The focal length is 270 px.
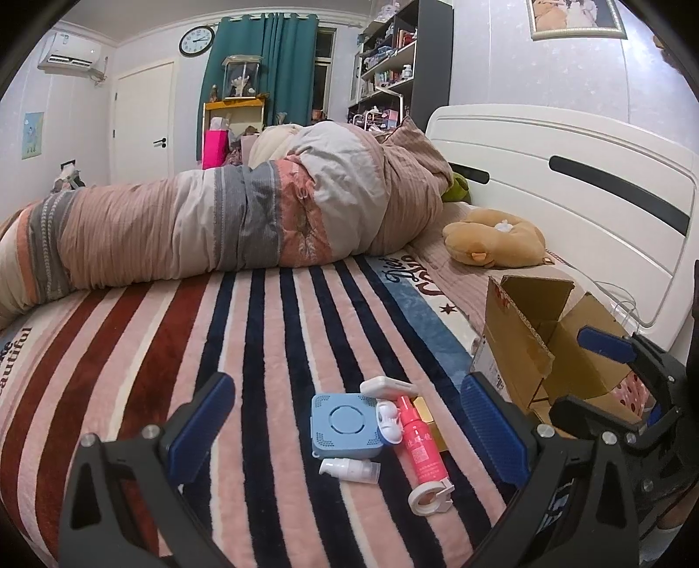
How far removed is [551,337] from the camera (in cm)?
33.2

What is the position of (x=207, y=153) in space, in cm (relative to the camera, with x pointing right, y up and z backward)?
(-133.3, 133.9, -201.4)

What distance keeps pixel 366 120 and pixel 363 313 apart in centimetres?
199.3

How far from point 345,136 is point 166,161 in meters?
2.81

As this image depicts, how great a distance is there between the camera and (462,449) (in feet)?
0.89

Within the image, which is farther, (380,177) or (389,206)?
(389,206)

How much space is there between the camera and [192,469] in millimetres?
64

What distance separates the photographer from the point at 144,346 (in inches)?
13.88

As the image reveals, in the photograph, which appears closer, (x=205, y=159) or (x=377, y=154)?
(x=377, y=154)

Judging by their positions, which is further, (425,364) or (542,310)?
(425,364)

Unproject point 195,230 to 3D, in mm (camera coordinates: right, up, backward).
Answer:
(-322, 138, -485)

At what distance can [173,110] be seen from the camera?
1901 millimetres

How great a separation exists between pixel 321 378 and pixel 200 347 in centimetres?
20.7

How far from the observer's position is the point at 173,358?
34.8 centimetres

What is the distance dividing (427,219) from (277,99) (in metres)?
2.51

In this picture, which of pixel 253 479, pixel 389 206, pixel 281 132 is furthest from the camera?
pixel 281 132

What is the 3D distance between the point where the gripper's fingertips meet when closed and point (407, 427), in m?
0.19

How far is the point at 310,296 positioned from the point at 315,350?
166mm

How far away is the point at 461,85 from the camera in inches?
43.15

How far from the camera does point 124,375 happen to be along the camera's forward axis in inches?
11.44

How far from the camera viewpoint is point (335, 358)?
399 millimetres

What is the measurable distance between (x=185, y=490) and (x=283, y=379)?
205 mm

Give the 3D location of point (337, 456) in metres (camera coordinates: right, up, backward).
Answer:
(-0.012, -0.170, -0.247)

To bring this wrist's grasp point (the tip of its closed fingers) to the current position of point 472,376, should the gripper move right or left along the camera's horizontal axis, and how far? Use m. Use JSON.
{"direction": "right", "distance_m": 0.053}

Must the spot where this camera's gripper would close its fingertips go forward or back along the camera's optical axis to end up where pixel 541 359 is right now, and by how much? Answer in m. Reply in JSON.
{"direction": "forward", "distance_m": 0.052}

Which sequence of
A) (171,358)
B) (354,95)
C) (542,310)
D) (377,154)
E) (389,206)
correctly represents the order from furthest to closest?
(354,95)
(389,206)
(377,154)
(171,358)
(542,310)

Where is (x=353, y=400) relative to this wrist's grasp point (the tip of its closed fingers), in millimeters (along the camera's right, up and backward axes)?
(6, -91, -175)
